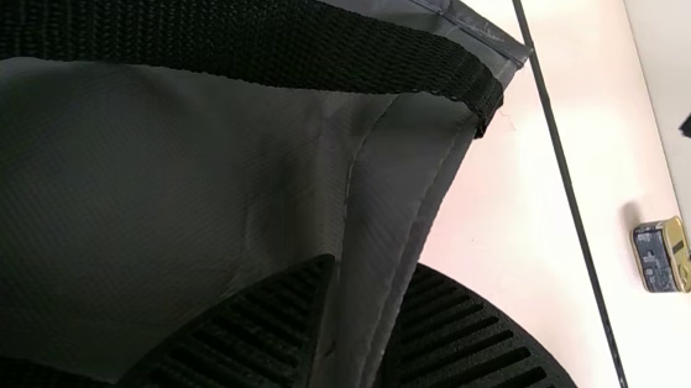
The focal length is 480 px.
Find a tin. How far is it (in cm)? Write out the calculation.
Pixel: (654, 257)
Edges: (652, 221), (675, 292)
Apparent size = √((675 − 652)² + (292 − 221)²) = 75 px
True size ≈ 9.6 cm
Depth = focal length × true size / apparent size = 480 × 9.6 / 75 = 61.4 cm
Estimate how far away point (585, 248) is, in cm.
56.7
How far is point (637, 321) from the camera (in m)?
0.617
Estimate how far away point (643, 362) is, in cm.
61.2
